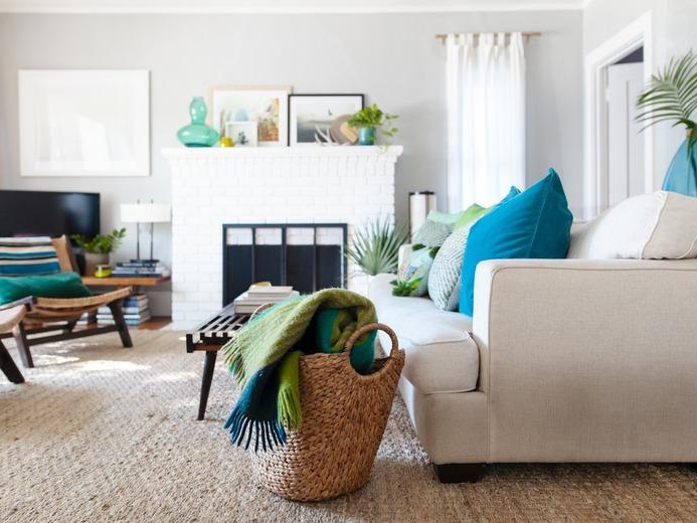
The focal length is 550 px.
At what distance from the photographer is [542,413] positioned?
1.50 metres

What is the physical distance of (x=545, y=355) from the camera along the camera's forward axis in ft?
4.90

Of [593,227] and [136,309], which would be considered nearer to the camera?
[593,227]

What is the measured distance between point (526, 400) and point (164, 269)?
13.2ft

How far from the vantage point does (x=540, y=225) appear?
1743 mm

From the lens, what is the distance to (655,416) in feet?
4.93

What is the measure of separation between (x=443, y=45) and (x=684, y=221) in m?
3.78

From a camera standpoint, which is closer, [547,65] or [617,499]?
[617,499]

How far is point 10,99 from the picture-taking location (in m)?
5.01

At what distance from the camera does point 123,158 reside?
16.4 feet

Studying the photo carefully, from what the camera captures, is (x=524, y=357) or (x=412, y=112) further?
(x=412, y=112)

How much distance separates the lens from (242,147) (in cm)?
466

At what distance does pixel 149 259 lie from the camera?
4929 mm

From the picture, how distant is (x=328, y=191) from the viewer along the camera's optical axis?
4622 mm

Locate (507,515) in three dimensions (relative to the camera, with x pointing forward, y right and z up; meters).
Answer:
(1.36, 0.40, -0.63)

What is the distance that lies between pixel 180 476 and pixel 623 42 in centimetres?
428

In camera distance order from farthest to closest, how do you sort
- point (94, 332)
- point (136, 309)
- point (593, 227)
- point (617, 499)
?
point (136, 309) > point (94, 332) > point (593, 227) > point (617, 499)

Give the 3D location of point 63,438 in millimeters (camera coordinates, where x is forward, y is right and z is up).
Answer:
(1954, -1002, -622)

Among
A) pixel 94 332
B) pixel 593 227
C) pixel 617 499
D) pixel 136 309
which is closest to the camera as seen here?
pixel 617 499

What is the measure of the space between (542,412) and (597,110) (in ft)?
12.9

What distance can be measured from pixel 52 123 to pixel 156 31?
4.09 feet

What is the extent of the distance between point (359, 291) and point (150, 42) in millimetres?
2924

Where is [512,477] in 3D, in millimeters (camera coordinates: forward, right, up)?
(1572, 474, -623)
